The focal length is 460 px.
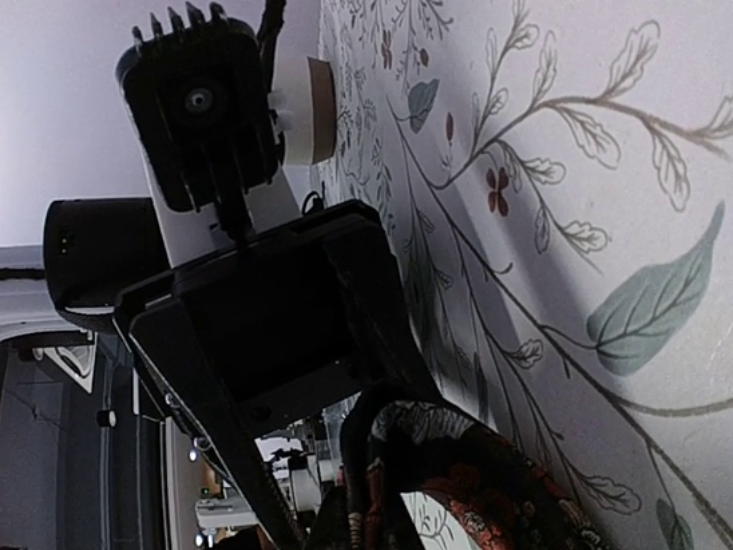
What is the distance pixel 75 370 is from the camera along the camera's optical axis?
3628 millimetres

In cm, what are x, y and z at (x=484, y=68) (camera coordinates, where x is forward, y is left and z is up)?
(9.9, -2.8, 4.9)

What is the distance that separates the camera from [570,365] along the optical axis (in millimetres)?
79

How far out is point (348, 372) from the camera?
0.554 ft

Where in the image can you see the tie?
[502,510]

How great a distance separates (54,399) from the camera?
3.093 metres

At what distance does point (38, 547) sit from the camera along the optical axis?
2.231 metres

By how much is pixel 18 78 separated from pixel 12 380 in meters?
3.321

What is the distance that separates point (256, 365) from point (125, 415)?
4.553 metres

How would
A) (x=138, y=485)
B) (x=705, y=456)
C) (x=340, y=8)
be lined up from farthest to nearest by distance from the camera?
(x=138, y=485) > (x=340, y=8) > (x=705, y=456)

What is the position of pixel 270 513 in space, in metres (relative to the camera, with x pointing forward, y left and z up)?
(0.096, 0.022, -0.056)

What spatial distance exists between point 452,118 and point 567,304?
2.62 inches

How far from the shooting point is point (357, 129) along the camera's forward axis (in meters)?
0.260

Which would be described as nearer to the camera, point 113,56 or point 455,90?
point 455,90

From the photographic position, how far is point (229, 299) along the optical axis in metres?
0.139

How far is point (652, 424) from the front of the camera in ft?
0.189

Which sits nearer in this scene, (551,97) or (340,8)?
(551,97)

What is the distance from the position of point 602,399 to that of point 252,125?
10.3 cm
